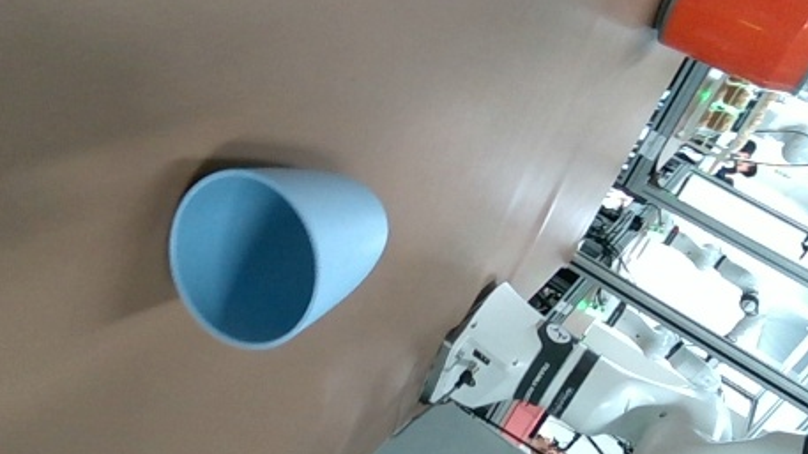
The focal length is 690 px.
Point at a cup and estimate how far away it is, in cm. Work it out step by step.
Location: (269, 242)
Endpoints: (170, 258), (379, 258)
Apparent size = 379 − 170 = 209 px
Actual size ≈ 10.5 cm
Depth = focal length × actual size ÷ apparent size = 690 × 10.5 ÷ 209 = 34.7 cm
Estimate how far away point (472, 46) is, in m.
0.471
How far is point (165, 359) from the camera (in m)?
0.360
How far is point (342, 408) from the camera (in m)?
0.690
